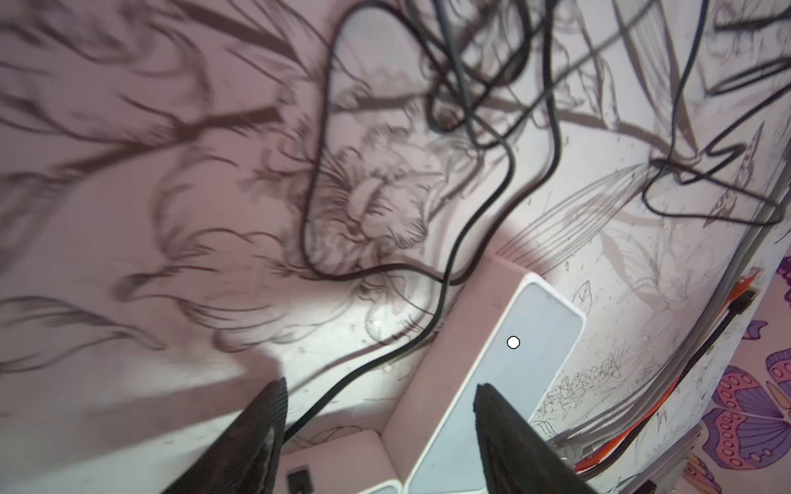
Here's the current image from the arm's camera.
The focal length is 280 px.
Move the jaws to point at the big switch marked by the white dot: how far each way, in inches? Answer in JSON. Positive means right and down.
{"right_in": 2.2, "down_in": 0.0}

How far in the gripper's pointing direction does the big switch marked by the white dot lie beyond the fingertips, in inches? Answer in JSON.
{"result_in": 0.9}

